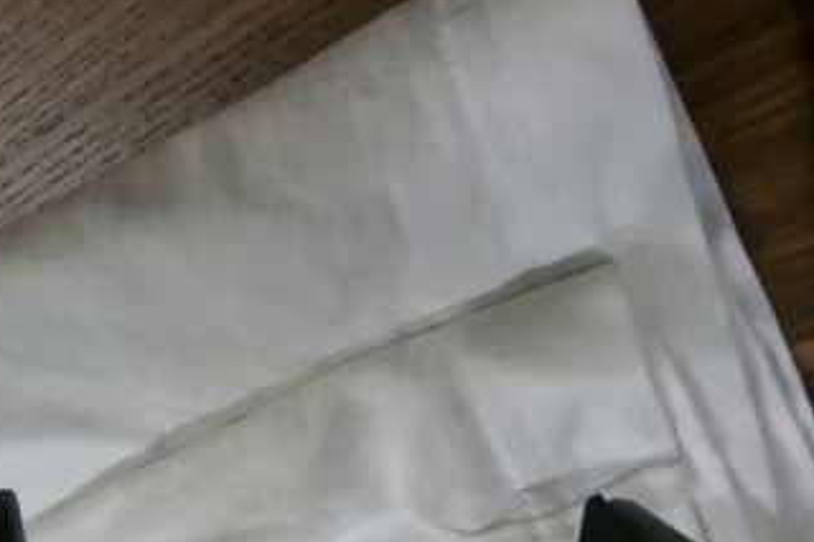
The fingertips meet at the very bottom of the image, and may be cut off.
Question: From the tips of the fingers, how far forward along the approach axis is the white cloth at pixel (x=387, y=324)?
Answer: About 4.9 centimetres.

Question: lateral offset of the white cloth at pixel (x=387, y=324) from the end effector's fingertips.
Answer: Right by 1.1 centimetres.

